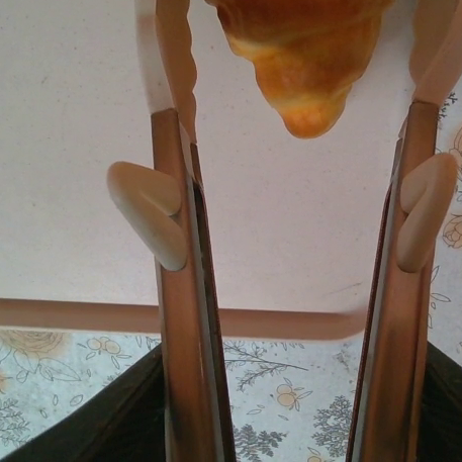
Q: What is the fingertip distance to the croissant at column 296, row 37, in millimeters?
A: About 93 mm.
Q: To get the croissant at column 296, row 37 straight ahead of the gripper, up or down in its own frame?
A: Up.
